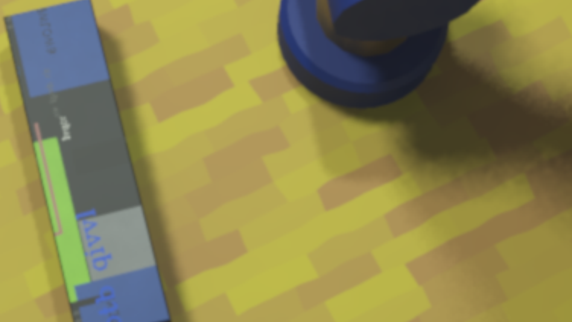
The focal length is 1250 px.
How far off is the box at column 87, row 176 from whoever took this picture? A rough figure will do.
Answer:
636 mm
Depth of the point at column 20, row 274 from the viewer? A rough figure will do.
Answer:
659 mm
Tell me how far into the scene the point at column 20, row 34 sits, measured from the camera. A rough figure will do.
Answer:
654 mm
is the camera less than 1400 mm away from the point at column 66, row 55
Answer:
yes
the depth at the point at column 66, row 29? A rough figure will do.
Answer:
656 mm
